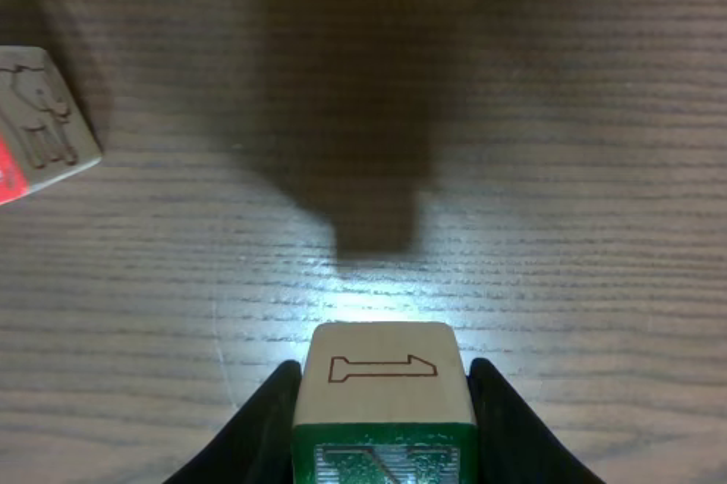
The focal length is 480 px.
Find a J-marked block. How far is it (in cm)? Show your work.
Pixel: (383, 415)
Edge pixels: (298, 403), (469, 403)
Apparent size = 469 - 298 = 171 px
True size ≈ 2.8 cm
Depth = focal length · true size / apparent size = 480 · 2.8 / 171 = 7.9 cm
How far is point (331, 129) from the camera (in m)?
0.122
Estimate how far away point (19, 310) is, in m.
0.137
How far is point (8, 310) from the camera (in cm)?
13.7
